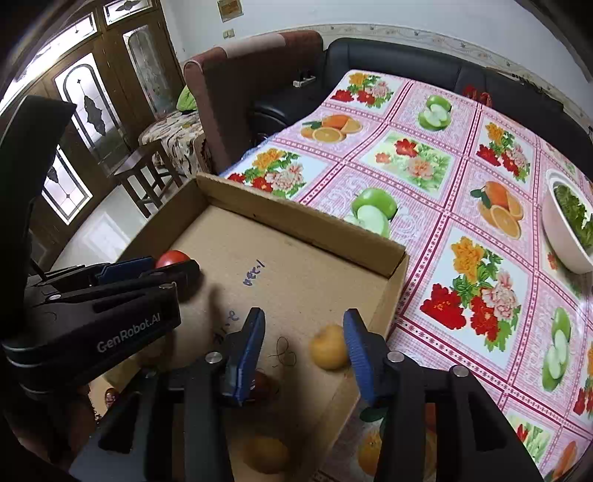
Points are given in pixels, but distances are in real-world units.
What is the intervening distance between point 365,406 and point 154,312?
13.2cm

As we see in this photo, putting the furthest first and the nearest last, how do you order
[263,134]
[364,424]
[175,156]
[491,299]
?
[175,156] > [263,134] > [491,299] > [364,424]

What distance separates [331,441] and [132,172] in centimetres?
167.4

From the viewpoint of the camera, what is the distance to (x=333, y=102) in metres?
0.31

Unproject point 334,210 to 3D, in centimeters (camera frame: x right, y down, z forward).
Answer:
(3.0, -4.2, 21.0)

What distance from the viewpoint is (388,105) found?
28.0 cm

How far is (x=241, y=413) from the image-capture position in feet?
0.39

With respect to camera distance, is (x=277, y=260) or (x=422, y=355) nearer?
(x=422, y=355)

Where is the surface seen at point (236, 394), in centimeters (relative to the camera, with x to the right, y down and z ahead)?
(-2.2, 4.7, 6.5)

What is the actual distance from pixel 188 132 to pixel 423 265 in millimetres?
1733

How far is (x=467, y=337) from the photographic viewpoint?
0.13m

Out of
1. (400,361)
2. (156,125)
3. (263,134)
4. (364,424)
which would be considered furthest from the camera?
(156,125)

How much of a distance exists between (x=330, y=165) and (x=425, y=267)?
0.489ft

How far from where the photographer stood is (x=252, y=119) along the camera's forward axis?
42.48 inches

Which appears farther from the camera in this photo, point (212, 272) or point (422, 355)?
point (212, 272)

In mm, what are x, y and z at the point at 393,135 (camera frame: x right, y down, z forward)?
(125, -165, 265)

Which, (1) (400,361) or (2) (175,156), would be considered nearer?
(1) (400,361)

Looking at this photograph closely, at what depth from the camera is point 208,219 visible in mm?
214

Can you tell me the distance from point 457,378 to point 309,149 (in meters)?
0.27

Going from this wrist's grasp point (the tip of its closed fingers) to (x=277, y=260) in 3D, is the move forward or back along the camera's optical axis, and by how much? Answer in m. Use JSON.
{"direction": "forward", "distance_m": 0.051}

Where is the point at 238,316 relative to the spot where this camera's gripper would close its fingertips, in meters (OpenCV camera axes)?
(-0.047, 0.008, 0.028)

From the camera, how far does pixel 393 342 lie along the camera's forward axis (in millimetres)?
141

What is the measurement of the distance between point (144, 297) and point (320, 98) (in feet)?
4.44

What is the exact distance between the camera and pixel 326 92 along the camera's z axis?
3.620ft

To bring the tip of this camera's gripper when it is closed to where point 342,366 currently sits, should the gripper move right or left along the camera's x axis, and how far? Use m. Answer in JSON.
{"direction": "right", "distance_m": 0.024}

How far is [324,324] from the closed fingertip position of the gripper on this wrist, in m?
0.03

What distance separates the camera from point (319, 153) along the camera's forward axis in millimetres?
256
